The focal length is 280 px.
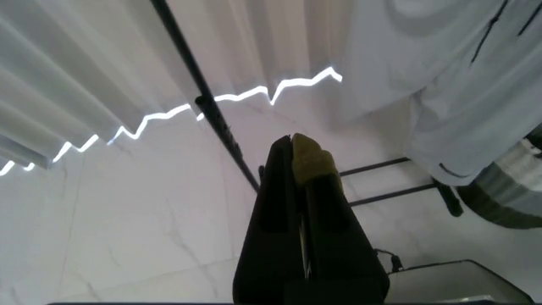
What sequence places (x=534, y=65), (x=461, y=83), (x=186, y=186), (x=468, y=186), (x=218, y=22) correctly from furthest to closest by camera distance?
(x=186, y=186), (x=218, y=22), (x=468, y=186), (x=461, y=83), (x=534, y=65)

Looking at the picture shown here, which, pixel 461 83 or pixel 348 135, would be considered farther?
pixel 348 135

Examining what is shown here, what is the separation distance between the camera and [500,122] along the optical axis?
0.559 metres

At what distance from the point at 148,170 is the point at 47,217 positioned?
583 mm

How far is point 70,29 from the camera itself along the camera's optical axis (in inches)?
41.28

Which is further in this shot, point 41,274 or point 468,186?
point 41,274

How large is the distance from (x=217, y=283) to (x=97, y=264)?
0.592m

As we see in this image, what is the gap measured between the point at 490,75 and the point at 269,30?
0.923 m

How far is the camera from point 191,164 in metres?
1.397

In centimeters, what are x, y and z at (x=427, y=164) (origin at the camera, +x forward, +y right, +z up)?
(84.9, 49.4, -3.9)

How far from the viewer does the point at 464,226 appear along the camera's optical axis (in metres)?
1.034

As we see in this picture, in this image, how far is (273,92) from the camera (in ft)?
4.858

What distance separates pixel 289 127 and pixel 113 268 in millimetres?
1048

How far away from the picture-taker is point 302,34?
1275 mm

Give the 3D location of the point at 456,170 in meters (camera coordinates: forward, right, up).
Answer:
(0.758, 0.523, -0.051)

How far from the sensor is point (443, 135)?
71.6cm

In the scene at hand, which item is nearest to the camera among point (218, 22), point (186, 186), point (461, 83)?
point (461, 83)

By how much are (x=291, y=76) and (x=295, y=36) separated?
0.257m

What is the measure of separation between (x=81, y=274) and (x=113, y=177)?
0.479m

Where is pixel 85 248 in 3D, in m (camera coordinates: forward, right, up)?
(1.294, -0.876, -0.461)

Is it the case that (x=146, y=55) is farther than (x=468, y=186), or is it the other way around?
(x=146, y=55)

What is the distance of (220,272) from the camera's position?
1.130 meters

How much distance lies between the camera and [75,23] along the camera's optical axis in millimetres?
1030
